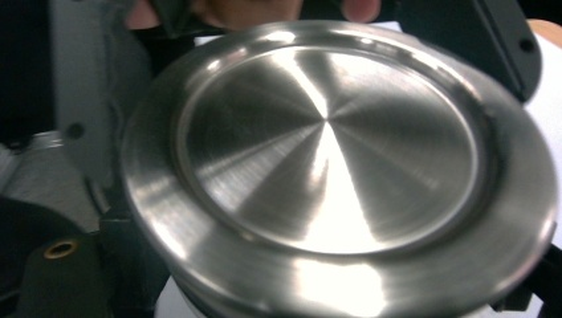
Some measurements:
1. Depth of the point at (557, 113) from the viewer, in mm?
304
